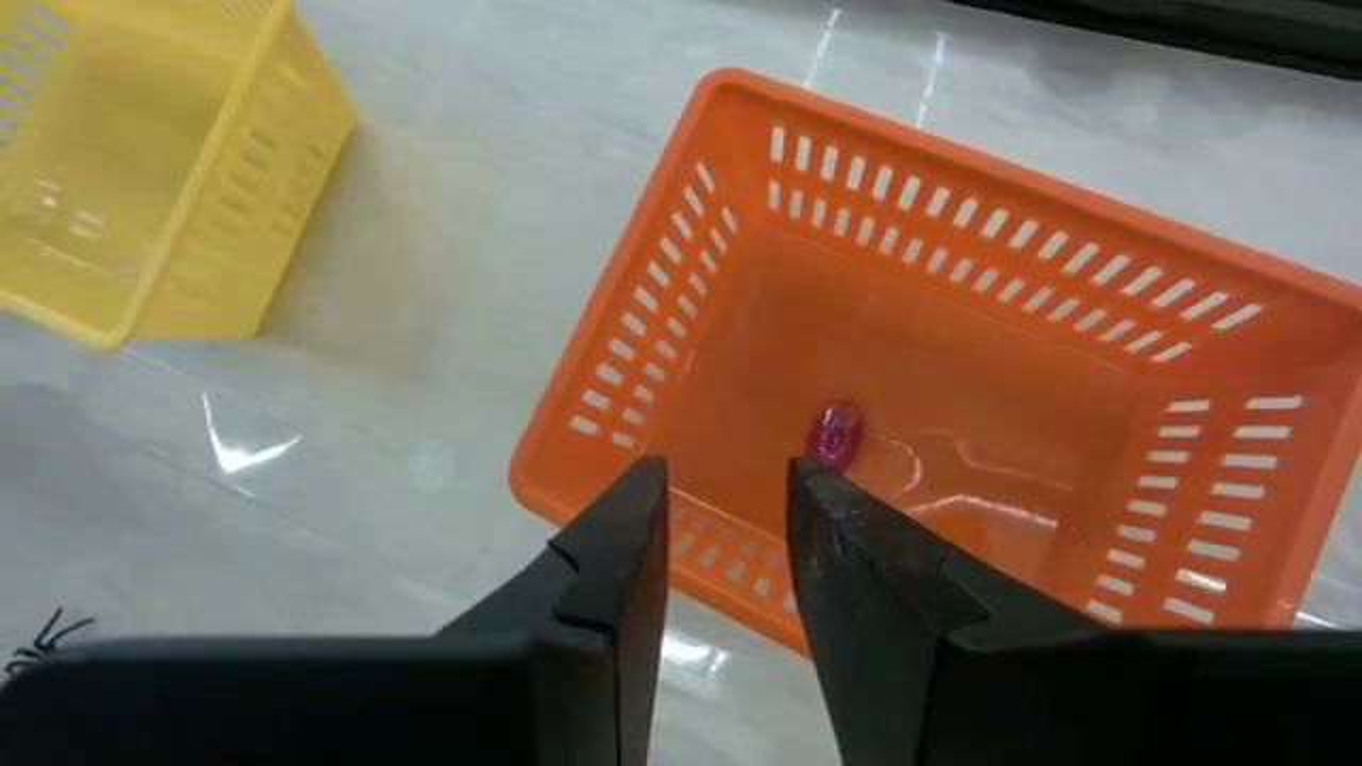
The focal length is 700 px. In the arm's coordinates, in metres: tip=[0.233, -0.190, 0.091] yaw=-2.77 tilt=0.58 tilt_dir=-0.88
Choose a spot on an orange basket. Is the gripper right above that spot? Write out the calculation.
Orange basket: at (1192, 320)
Spot straight below the gripper: (777, 505)
Error right in the image ≈ 0.100 m
Error up in the image ≈ 0.042 m
Image right, in the arm's axes = (cos(yaw), sin(yaw)) = (cos(-2.77), sin(-2.77)) = (-0.932, -0.363)
Image up, in the arm's axes = (-sin(yaw), cos(yaw)) = (0.363, -0.932)
Move = error right × image right + error up × image up = 0.100 × (-0.932, -0.363) + 0.042 × (0.363, -0.932) = (-0.078, -0.075) m
Goal = tip + move = (0.233, -0.190) + (-0.078, -0.075) = (0.155, -0.265) m
Distance to move = √((-0.078)² + (-0.075)²) = 0.108 m
Lined up (within 0.02 m)? 0.108 ≥ 0.02, so no
